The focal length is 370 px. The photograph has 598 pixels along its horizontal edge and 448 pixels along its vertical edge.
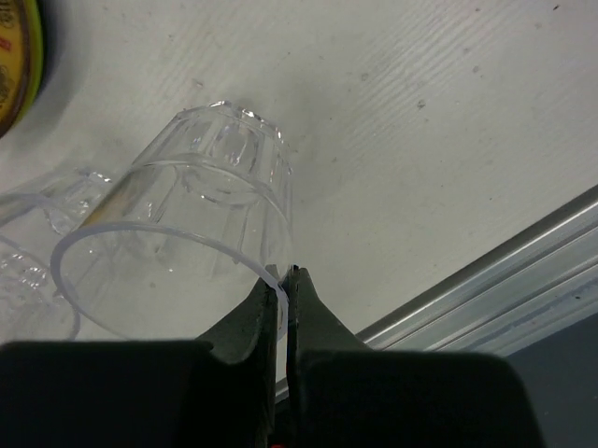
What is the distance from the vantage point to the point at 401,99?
0.662ft

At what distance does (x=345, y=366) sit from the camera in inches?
1.58

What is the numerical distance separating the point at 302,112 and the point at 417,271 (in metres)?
0.139

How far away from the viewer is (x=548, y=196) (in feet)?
0.747

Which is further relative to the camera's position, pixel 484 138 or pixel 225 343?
pixel 484 138

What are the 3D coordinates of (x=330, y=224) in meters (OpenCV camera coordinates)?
(0.017, -0.002, 0.246)

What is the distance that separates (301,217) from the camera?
24.5cm

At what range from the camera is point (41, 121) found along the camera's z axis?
21.7 cm

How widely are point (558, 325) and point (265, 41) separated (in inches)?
11.30

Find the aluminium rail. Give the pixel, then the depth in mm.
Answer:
(523, 280), 257 mm

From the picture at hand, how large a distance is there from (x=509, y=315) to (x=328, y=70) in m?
0.221

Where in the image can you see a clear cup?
(186, 244)

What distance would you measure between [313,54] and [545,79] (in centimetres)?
12.5

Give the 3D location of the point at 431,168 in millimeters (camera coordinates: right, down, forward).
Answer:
(77, -36, 222)

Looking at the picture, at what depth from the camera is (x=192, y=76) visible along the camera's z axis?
20.0 centimetres

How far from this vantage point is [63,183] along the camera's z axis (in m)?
0.229

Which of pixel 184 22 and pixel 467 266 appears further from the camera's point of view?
pixel 467 266

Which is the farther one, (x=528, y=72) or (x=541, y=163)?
(x=541, y=163)

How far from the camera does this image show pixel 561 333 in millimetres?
278
